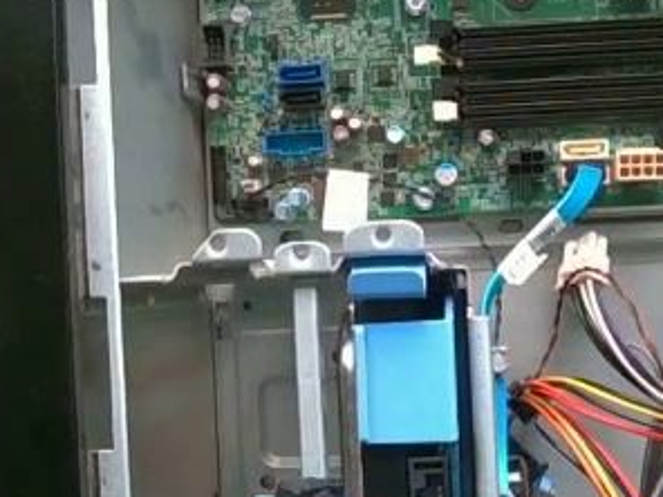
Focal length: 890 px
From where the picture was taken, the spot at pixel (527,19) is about 33.4 cm away.
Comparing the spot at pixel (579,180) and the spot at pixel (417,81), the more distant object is the spot at pixel (417,81).
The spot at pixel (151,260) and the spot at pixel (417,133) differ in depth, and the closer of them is the spot at pixel (151,260).
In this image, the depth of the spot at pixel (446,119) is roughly 31.8 cm.
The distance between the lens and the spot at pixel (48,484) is 18.7 cm.
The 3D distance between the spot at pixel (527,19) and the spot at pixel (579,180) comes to 8.0 cm.
